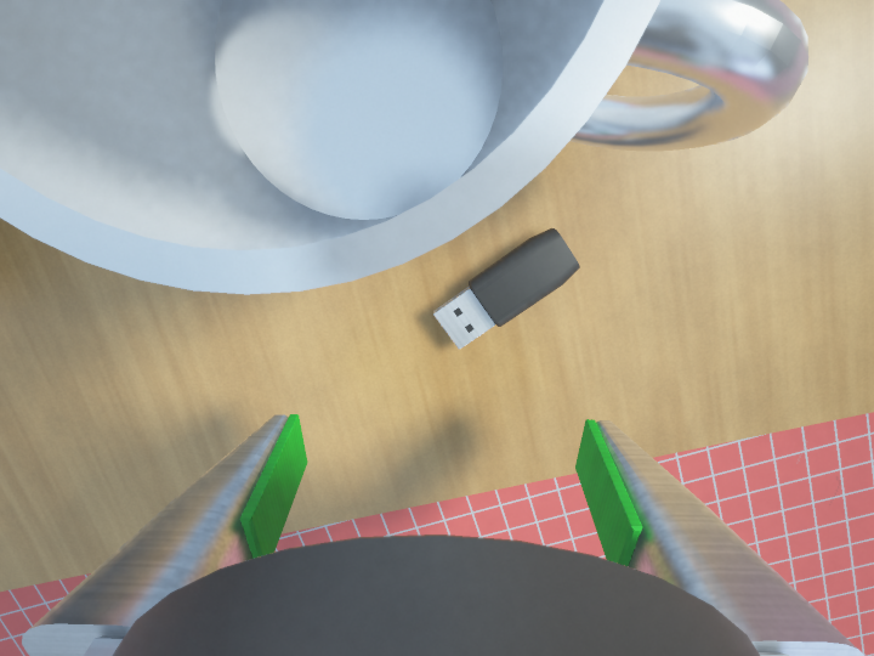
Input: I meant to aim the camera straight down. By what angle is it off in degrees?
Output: 13
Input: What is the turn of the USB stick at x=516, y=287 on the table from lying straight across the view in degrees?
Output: 36
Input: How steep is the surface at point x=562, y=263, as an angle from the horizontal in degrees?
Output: 7
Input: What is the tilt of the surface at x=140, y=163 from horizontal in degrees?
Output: 87
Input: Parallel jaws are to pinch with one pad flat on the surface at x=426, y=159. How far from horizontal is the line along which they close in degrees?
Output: 90
